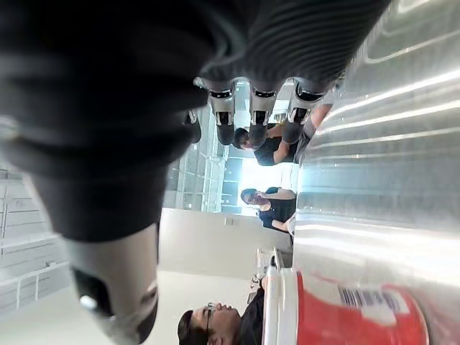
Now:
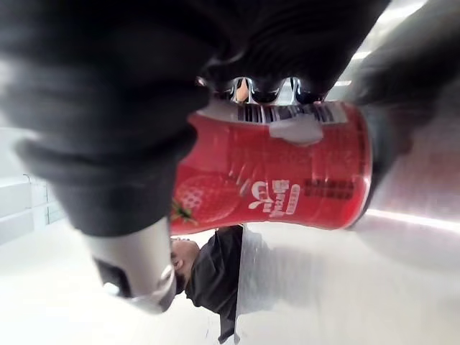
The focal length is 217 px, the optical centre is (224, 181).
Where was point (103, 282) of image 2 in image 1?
on the gripper
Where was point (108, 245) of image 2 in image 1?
on the gripper
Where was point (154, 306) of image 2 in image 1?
on the gripper
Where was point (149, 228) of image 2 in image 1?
on the gripper
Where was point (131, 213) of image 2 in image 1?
on the gripper
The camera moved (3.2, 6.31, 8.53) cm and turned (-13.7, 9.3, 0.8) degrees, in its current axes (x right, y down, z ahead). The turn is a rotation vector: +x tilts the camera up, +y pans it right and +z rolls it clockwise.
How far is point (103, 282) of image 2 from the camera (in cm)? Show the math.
Match in image 1: it moves with the camera, so can't triangulate
Depth ≈ 8.2 cm
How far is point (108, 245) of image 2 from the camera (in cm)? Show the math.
Match in image 1: it moves with the camera, so can't triangulate
Depth ≈ 7.2 cm
